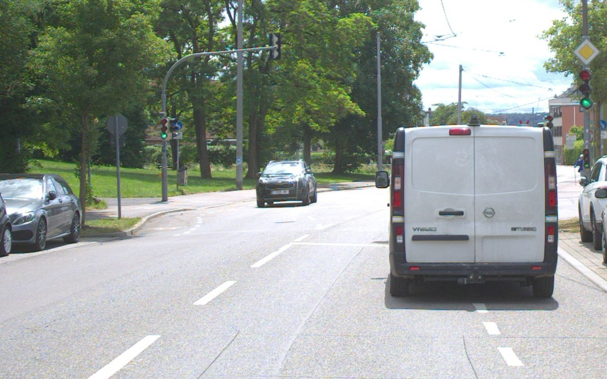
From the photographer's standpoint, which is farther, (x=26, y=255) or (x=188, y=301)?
(x=26, y=255)

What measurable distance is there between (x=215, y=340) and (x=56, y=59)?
2259cm

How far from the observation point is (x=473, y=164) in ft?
52.8

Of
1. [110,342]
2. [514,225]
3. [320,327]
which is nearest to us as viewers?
[110,342]

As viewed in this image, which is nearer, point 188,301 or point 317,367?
point 317,367

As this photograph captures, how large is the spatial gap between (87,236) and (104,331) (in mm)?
18193

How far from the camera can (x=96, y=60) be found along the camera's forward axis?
34169mm

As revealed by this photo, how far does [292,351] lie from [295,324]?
2.02m

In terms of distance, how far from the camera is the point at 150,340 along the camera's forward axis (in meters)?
12.8

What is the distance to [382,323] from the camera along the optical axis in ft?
47.4

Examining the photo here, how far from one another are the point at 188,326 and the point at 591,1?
22064mm

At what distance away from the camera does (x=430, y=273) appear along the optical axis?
1610 cm

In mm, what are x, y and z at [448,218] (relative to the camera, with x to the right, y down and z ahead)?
(1537, 304, 16009)

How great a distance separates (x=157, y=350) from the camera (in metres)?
12.1

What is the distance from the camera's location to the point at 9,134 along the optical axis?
1573 inches

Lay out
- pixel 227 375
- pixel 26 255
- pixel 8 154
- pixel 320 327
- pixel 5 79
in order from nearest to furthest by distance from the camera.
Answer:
pixel 227 375, pixel 320 327, pixel 26 255, pixel 5 79, pixel 8 154

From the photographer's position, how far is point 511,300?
55.9 feet

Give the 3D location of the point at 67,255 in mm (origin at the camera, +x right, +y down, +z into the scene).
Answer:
(-4159, 1151, 26810)

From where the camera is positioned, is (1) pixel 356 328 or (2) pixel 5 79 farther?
(2) pixel 5 79

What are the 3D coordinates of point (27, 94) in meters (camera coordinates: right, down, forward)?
(-6.62, -2.26, 36.54)

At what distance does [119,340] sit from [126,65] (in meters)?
22.7

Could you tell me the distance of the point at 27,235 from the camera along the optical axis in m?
28.1

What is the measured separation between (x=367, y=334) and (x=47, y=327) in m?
2.98
